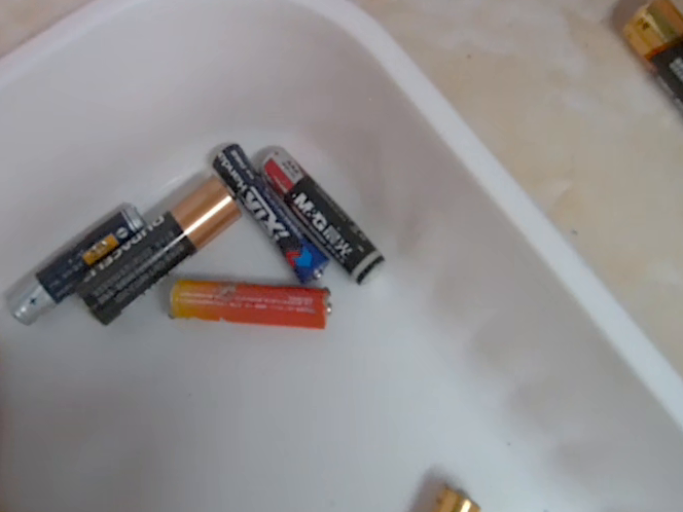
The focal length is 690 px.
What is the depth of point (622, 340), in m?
0.121
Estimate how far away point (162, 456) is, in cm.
18.3
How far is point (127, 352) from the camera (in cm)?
19.2
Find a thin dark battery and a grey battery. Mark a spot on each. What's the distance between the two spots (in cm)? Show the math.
Thin dark battery: pixel (658, 32), depth ~ 19.5 cm
Grey battery: pixel (56, 280), depth ~ 19.3 cm
Difference across the image ~ 18.1 cm
Depth difference = 19.5 - 19.3 = 0.2 cm
Total distance = sqrt(difference across the image**2 + depth difference**2) = sqrt(18.1**2 + 0.2**2) = 18.1 cm
